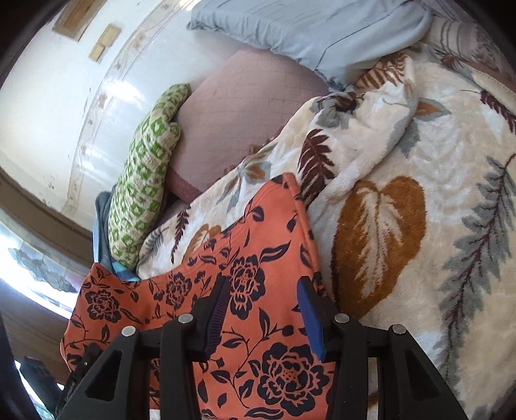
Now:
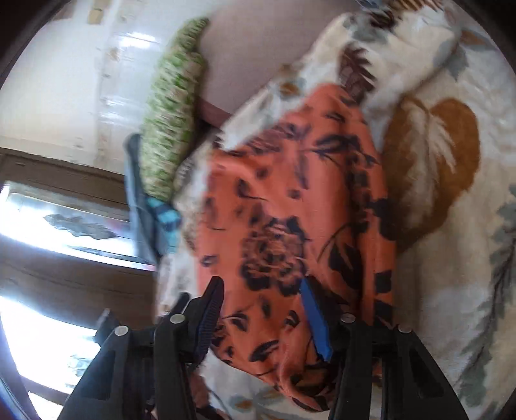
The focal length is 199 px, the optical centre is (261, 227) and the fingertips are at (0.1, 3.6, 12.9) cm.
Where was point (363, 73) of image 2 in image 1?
[323, 159]
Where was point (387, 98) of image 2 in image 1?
[343, 185]
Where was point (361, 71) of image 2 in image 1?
[321, 157]
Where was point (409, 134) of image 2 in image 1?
[362, 217]
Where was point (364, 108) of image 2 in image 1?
[323, 195]
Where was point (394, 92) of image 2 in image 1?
[350, 179]
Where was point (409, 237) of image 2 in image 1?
[365, 306]
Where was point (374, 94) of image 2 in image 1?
[332, 181]
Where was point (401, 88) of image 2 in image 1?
[356, 174]
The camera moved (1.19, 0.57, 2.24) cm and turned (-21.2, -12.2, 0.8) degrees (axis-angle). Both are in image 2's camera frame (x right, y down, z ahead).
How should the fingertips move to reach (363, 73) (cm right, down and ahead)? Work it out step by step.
Match in image 1: (323, 159)
Lens distortion: too large to triangulate
Depth ≈ 15.2 cm
Right of the camera ≈ 11.6 cm
Down from the camera ≈ -17.6 cm
Offset = (right, down, depth) − fingertips = (11.6, -17.6, 15.2) − (0.1, 3.6, 12.9) = (11.5, -21.2, 2.3) cm
Between the fingers? no
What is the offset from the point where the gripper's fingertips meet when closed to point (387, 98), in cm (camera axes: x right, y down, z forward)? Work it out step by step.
Match in image 1: (343, 185)
Lens distortion: too large to triangulate
Depth ≈ 12.7 cm
Right of the camera ≈ 11.6 cm
Down from the camera ≈ -11.9 cm
Offset = (right, down, depth) − fingertips = (11.6, -11.9, 12.7) − (0.1, 3.6, 12.9) = (11.5, -15.5, -0.2) cm
Between the fingers? no
